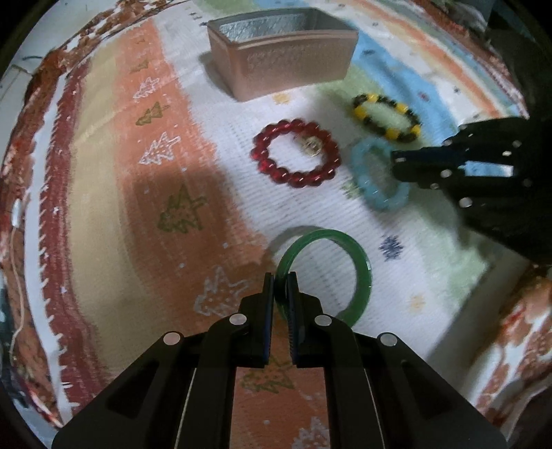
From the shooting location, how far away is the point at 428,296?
0.15 meters

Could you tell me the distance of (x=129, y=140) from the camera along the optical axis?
0.553ft

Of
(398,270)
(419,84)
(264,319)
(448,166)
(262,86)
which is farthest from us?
(419,84)

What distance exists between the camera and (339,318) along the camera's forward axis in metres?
0.14

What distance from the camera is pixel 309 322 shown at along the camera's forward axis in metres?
0.08

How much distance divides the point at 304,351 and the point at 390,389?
0.03 m

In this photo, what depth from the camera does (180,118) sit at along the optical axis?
17.5 centimetres

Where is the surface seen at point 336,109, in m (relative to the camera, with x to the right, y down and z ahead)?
(0.059, -0.123, 0.190)

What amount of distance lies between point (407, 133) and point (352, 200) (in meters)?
0.12

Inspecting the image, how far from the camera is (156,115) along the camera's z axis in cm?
17.7

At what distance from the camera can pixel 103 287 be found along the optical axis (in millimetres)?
132

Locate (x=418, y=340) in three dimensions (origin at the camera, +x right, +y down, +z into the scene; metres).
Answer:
(0.123, 0.099, 0.138)

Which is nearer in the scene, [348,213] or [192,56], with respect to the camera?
[348,213]

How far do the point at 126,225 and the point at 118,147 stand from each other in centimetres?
9.7

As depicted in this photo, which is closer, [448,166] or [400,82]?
[448,166]

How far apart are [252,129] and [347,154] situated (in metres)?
0.09

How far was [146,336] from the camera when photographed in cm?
12.6

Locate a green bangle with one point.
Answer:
(359, 263)
